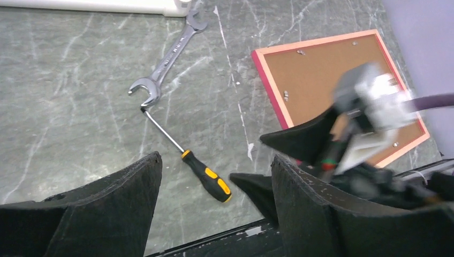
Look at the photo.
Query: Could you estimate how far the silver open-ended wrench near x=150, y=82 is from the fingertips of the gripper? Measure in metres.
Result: 0.278 metres in a straight line.
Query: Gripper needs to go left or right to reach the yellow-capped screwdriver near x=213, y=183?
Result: Going by the photo, left.
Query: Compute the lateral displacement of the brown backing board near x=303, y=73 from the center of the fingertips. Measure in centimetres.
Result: 17.5 centimetres right, approximately.
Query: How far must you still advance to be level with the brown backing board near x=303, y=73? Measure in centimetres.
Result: 34.5 centimetres along the approach axis.
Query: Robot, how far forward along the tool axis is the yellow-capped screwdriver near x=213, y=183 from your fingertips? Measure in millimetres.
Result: 81 millimetres in the pointing direction.
